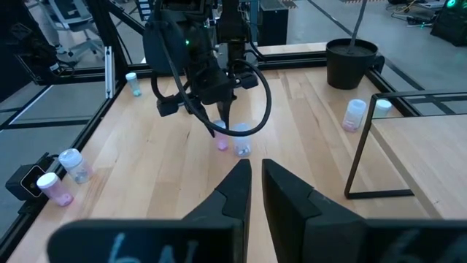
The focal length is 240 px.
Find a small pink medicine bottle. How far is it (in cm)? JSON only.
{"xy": [51, 185], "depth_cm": 36.9}
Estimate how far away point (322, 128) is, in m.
0.51
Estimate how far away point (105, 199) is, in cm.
40.5
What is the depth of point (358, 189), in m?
0.39
